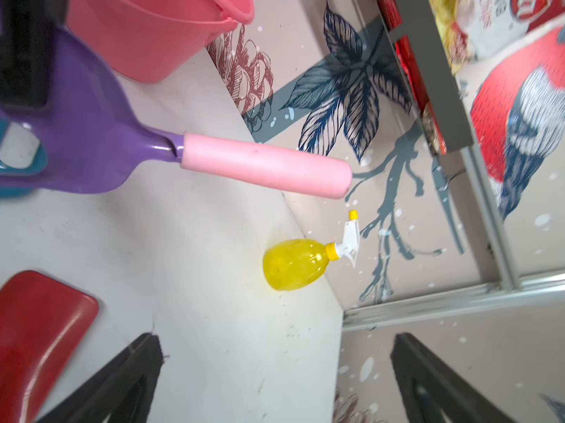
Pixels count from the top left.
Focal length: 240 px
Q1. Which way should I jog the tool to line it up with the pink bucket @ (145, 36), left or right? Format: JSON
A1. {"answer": "left"}

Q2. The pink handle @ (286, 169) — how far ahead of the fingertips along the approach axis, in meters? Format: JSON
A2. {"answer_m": 0.060}

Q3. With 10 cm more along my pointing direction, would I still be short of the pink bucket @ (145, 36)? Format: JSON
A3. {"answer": true}

